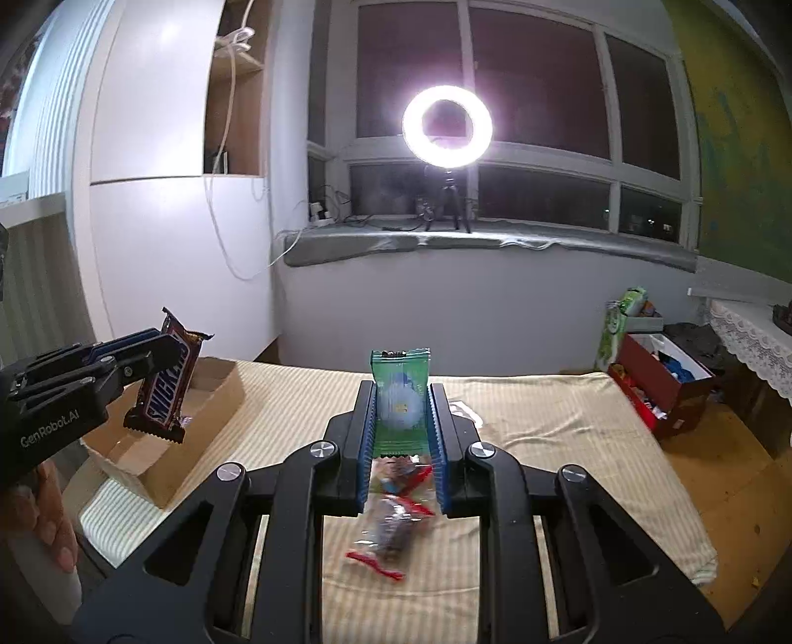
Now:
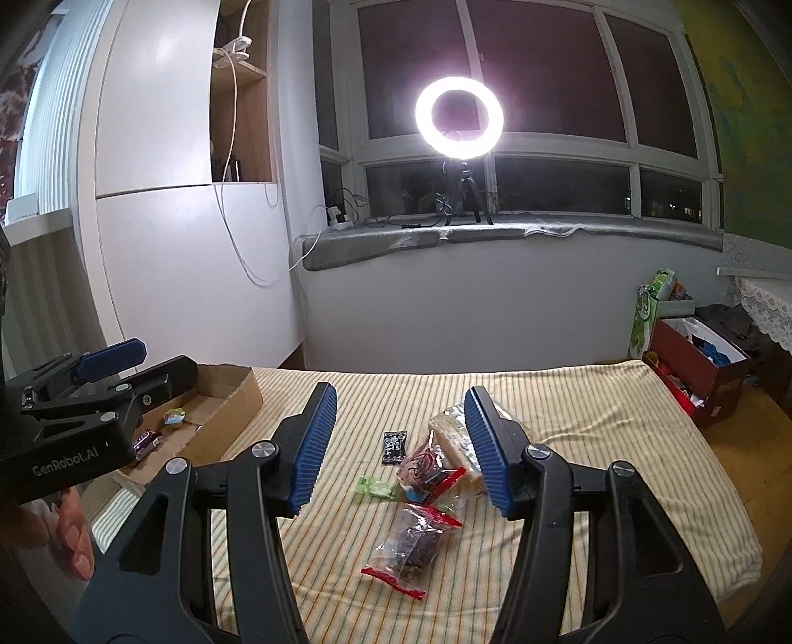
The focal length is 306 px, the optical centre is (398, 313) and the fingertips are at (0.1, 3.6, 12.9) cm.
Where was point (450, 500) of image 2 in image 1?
[423, 492]
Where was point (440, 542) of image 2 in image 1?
[416, 529]
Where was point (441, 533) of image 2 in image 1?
[417, 521]
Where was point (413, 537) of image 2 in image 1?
[392, 524]
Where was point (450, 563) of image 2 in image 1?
[424, 548]
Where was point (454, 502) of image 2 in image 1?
[427, 493]
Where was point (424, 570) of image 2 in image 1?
[402, 554]
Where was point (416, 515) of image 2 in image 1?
[393, 505]
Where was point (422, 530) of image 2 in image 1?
[399, 519]
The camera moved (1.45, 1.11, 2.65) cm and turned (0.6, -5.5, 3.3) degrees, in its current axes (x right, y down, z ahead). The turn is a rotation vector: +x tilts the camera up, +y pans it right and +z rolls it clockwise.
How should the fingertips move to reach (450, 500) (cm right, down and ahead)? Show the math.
Same point in image 1: (423, 492)
Lens distortion: too large to triangulate
Estimated depth ≈ 23.2 cm
Right of the camera ≈ 4.6 cm
Down from the camera ≈ 16.6 cm
Offset = (right, down, depth) - fingertips = (4.6, 16.6, 23.2) - (0.1, 3.6, 12.9) = (4.5, 13.0, 10.3) cm
Between the fingers? no
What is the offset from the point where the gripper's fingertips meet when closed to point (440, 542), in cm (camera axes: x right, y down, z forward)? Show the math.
Same point in image 1: (416, 529)
Lens distortion: too large to triangulate
Estimated depth ≈ 18.9 cm
Right of the camera ≈ 3.4 cm
Down from the camera ≈ 18.0 cm
Offset = (right, down, depth) - fingertips = (3.4, 18.0, 18.9) - (0.1, 3.6, 12.9) = (3.3, 14.4, 6.0) cm
Between the fingers? no
